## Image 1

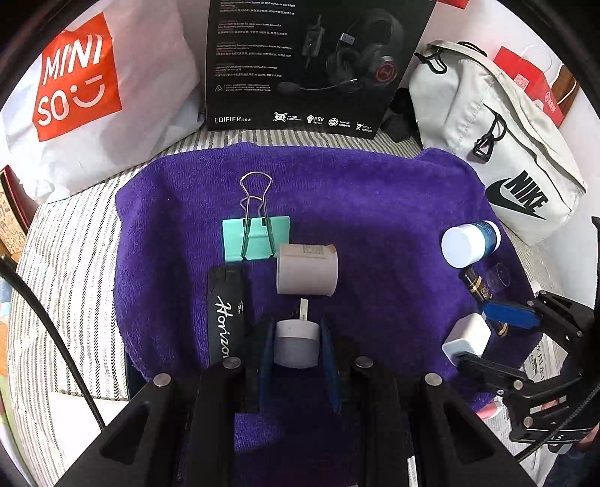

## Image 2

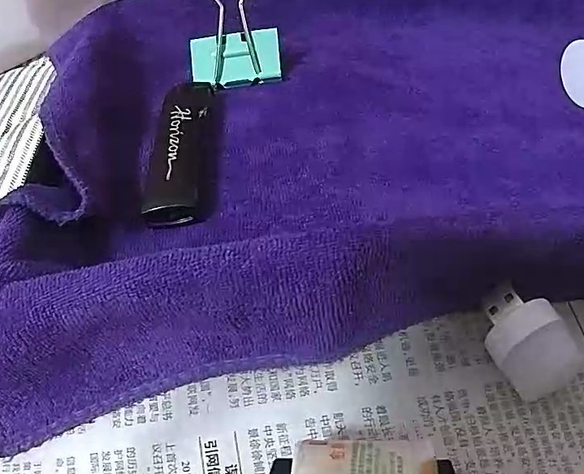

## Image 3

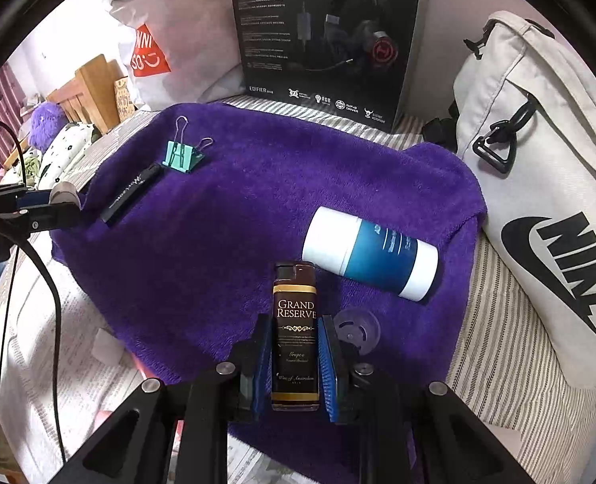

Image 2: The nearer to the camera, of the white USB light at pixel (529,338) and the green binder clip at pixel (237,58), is the white USB light.
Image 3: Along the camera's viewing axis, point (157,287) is 15 cm out.
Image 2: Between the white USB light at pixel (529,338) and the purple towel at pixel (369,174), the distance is 9 cm.
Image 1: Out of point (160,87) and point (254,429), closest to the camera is point (254,429).
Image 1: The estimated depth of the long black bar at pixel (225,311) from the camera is 12 cm.
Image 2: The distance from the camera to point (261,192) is 18 cm.
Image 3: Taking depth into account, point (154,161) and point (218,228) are 14 cm apart.
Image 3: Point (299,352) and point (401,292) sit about 7 cm from each other.
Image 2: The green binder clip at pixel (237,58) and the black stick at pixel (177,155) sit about 7 cm from each other.
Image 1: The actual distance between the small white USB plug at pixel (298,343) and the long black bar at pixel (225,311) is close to 4 cm.
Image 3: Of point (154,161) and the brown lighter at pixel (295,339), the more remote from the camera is point (154,161).
